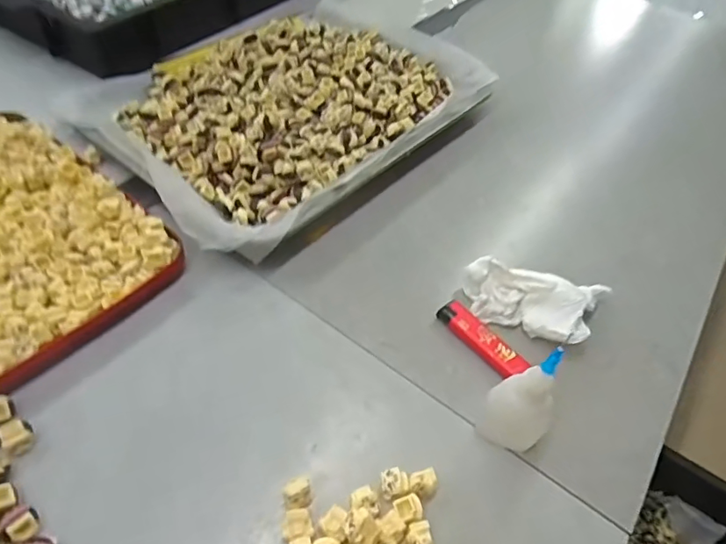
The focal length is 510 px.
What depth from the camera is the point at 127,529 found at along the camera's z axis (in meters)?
0.247

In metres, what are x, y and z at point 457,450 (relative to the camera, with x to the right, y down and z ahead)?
(0.055, 0.104, 0.298)

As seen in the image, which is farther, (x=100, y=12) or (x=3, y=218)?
(x=100, y=12)

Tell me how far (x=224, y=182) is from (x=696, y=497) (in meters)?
0.954

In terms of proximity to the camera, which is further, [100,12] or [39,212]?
[100,12]

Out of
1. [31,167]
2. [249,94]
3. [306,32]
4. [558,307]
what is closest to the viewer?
[558,307]

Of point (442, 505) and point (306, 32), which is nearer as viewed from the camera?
point (442, 505)

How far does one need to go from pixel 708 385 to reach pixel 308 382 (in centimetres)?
116.9

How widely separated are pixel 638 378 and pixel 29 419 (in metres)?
0.374

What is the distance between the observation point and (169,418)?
286 mm

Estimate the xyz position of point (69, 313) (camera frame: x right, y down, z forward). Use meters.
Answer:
(-0.181, 0.026, 0.311)

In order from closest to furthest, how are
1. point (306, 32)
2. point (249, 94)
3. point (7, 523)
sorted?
point (7, 523) → point (249, 94) → point (306, 32)

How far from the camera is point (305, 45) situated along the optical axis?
545 mm

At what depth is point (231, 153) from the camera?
40.2cm

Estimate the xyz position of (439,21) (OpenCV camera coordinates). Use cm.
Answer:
(10.5, -34.6, 69.6)

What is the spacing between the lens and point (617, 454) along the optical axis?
0.307 metres

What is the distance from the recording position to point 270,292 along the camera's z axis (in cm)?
35.6

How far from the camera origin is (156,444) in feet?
0.904

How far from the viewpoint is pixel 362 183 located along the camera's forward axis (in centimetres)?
40.5

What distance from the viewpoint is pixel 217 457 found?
0.279m

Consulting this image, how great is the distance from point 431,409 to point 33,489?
217mm

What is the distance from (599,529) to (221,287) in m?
0.273

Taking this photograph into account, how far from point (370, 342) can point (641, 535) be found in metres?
0.795
